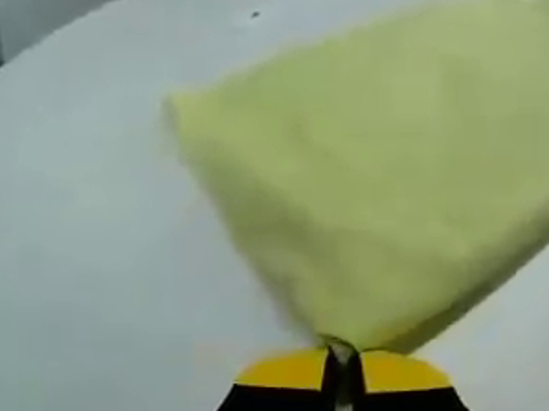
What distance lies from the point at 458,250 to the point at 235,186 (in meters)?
0.110

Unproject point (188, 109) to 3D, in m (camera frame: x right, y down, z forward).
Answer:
(-0.060, -0.064, 0.255)

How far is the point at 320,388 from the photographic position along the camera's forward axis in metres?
0.089

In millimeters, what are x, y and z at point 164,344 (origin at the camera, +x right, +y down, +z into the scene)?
(-47, 56, 148)

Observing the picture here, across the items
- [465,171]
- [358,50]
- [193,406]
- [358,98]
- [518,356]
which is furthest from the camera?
[358,50]

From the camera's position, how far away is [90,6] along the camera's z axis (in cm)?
202.6

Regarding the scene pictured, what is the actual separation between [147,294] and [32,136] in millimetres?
278

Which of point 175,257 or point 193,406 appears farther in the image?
point 175,257

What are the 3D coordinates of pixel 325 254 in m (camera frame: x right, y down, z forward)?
(0.019, 0.018, 0.142)

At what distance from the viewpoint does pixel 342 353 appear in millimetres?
118

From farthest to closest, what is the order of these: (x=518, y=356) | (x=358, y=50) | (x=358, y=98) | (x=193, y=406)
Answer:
(x=358, y=50) → (x=358, y=98) → (x=193, y=406) → (x=518, y=356)

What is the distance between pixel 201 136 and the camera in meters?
0.230

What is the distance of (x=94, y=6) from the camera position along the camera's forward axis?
203.7 centimetres

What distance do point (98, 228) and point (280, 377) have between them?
0.511 ft

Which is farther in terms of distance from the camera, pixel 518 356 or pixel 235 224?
pixel 235 224

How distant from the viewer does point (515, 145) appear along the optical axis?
0.499 feet

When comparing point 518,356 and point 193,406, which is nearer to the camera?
point 518,356

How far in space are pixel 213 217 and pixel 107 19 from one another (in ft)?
2.019

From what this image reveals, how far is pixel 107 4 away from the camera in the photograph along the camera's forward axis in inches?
29.33

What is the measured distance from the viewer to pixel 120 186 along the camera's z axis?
9.05 inches

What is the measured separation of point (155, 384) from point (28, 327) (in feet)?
0.308

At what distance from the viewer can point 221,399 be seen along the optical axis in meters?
0.127

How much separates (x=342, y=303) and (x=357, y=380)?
0.037 m
